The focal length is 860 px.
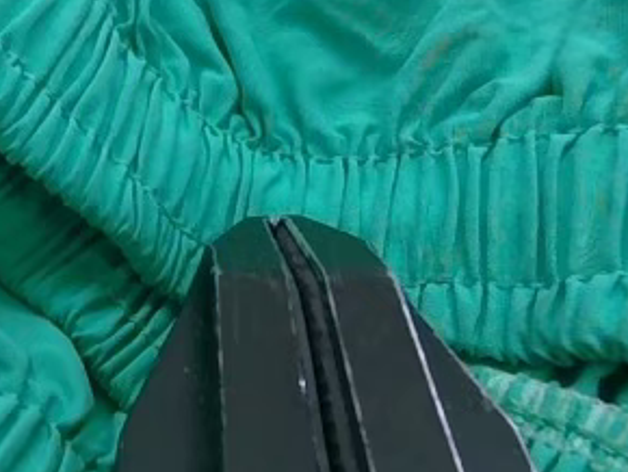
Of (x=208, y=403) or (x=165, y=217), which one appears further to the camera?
(x=165, y=217)

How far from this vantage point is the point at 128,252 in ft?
0.308

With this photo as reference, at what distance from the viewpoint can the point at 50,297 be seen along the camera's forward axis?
0.299 ft

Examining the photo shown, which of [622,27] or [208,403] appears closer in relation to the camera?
[208,403]

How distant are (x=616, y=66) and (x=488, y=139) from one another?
0.056 ft

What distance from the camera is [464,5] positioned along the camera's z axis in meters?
0.115

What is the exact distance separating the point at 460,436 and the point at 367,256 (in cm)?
1.9

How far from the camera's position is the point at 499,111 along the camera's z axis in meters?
0.106

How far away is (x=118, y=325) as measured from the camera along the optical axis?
0.304 feet

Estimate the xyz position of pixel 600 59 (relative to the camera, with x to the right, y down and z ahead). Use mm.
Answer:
(33, -21, 106)

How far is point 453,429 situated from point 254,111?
57 mm

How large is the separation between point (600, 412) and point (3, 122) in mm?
62

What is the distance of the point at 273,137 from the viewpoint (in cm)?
11.0

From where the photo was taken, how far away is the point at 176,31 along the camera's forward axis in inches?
4.40

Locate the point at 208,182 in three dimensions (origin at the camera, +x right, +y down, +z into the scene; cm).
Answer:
(-1.3, -0.6, 10.2)

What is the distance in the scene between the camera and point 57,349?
0.087m

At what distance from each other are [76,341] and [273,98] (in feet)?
0.136

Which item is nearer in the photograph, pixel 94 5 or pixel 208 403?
pixel 208 403

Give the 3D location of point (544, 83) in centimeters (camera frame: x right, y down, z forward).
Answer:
(2.7, -1.9, 10.7)

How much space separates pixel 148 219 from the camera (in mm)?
94
